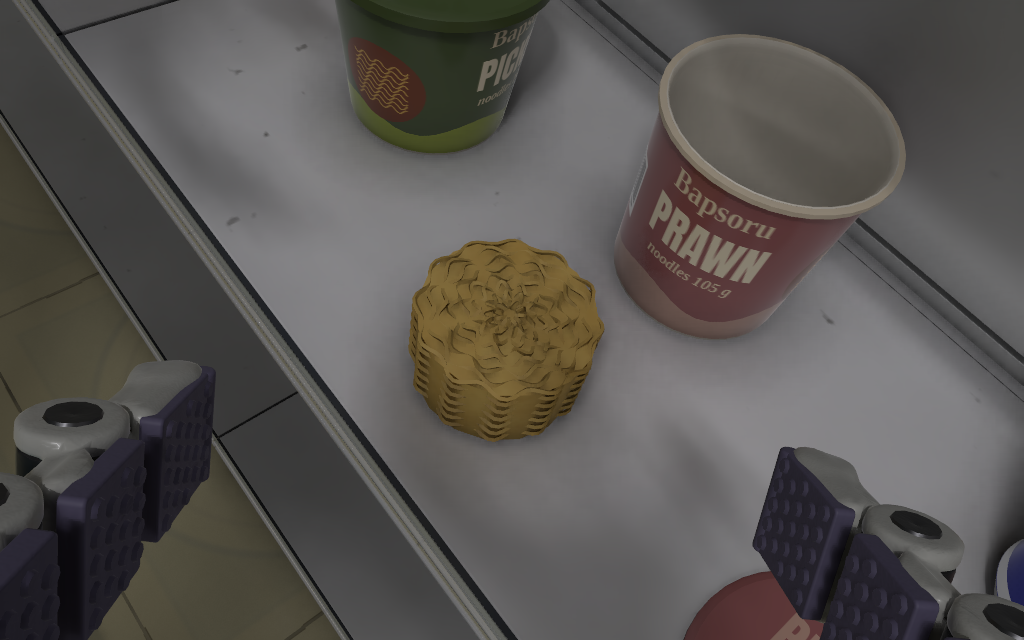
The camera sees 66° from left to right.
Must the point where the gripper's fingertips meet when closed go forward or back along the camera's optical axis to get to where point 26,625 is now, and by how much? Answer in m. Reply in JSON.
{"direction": "back", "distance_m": 0.060}

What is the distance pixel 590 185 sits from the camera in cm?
46.3

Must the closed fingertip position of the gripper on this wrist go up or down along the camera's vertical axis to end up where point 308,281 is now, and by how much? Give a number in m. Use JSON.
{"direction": "up", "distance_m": 0.047}

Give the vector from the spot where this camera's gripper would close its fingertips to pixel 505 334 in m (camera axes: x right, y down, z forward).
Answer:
(0.000, -0.022, 0.196)

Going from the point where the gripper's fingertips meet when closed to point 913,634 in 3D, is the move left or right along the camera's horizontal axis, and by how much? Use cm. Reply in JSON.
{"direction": "right", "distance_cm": 5.8}

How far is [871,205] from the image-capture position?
0.327 metres

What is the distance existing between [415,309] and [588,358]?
0.078m

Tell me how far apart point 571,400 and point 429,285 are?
0.083m

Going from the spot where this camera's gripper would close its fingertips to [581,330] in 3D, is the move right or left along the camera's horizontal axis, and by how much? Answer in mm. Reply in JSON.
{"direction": "right", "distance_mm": 33}

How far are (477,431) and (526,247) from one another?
0.088 meters

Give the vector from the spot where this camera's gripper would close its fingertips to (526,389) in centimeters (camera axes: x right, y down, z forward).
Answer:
(0.8, 0.1, 18.2)

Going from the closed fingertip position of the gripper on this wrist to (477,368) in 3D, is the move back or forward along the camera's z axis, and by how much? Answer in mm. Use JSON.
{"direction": "forward", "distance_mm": 184}

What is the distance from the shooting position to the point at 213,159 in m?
0.431

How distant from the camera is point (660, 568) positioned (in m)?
0.345

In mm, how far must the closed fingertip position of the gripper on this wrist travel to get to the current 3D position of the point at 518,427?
210

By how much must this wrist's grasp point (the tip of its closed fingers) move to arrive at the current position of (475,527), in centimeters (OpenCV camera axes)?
(-1.3, 6.1, 19.5)

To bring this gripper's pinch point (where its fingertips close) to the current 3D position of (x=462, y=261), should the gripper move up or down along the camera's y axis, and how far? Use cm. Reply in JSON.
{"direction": "up", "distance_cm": 5.5}

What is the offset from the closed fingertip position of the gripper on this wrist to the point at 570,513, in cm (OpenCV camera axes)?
(2.8, 5.8, 20.5)

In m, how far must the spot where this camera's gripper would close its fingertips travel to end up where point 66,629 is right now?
0.072

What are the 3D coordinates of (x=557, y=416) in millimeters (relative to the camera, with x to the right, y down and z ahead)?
(21, 45, 370)
